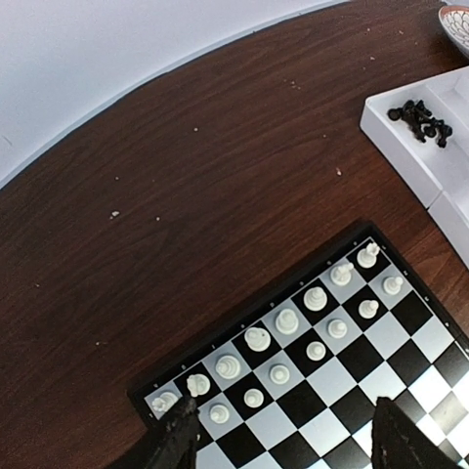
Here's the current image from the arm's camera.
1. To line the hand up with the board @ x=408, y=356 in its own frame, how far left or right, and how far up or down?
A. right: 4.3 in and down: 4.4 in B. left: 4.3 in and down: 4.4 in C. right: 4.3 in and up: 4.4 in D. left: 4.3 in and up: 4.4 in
A.
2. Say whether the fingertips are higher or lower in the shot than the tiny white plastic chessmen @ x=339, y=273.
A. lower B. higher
A.
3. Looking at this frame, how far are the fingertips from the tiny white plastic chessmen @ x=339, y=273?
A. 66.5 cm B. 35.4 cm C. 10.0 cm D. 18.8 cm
D.
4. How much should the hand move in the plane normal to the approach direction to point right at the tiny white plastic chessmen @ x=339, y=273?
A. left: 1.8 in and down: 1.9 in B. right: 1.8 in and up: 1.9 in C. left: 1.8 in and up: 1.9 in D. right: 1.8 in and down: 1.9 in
D.
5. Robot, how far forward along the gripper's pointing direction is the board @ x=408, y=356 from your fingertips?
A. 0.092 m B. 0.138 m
B.
